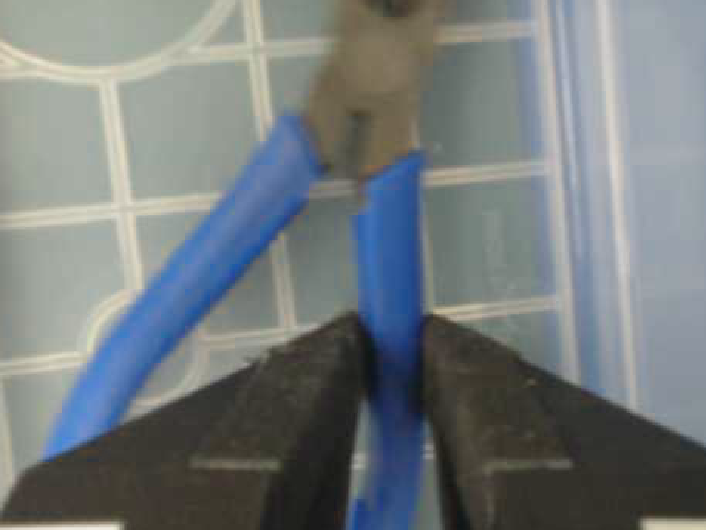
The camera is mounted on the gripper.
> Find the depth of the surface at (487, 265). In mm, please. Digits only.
178
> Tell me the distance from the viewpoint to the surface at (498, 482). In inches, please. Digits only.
3.4
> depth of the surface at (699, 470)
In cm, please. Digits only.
8.4
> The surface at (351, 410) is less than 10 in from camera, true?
Yes.
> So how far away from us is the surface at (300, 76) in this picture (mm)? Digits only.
172
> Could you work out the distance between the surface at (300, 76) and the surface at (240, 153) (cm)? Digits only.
1.7
